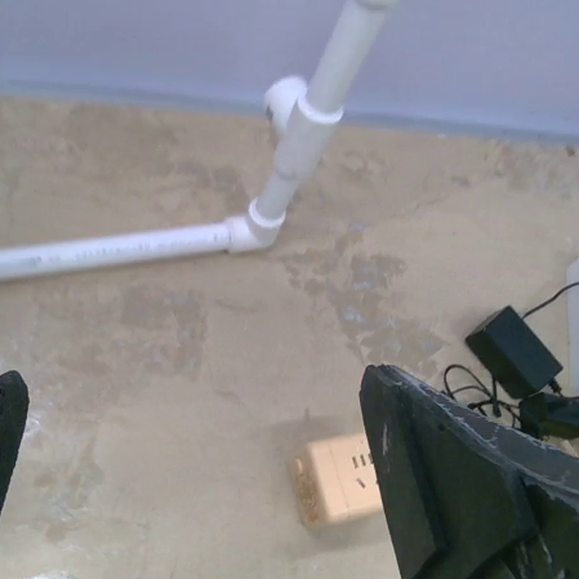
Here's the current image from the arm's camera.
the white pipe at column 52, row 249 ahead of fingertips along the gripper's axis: 0.240 m
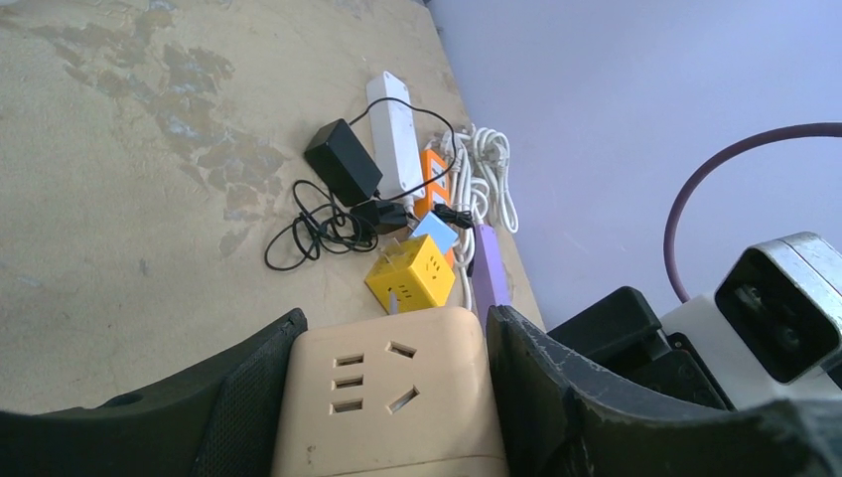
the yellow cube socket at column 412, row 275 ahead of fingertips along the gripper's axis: 0.160 m
